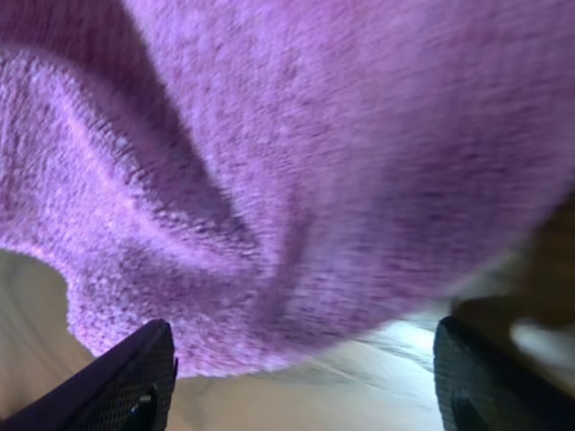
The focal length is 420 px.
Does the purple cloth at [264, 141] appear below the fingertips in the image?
no

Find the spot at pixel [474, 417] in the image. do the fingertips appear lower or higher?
higher

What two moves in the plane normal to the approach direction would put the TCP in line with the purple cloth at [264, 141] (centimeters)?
1.0 cm to the left; 3.6 cm up

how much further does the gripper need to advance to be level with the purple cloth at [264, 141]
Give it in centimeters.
about 4.2 cm

